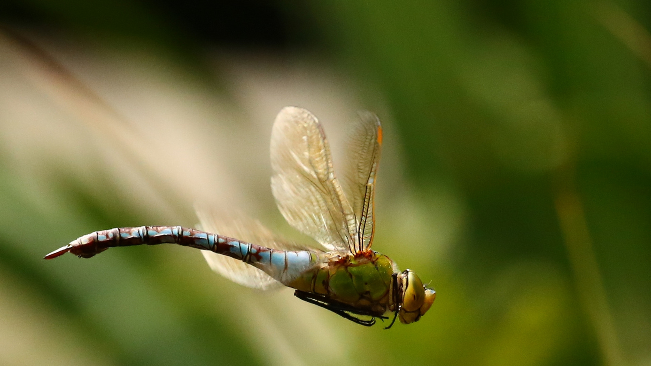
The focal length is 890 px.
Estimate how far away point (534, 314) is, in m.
0.212
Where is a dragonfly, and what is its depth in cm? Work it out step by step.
Location: (313, 217)
Edges: (48, 254), (433, 292)
Size in the image = sqrt((433 - 48)^2 + (292 - 254)^2) = 387 px
True size ≈ 7.5 cm
Distance = focal length * true size / size in the image = 890 * 7.5 / 387 = 17.2 cm
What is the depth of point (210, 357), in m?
0.224
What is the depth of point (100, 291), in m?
0.221
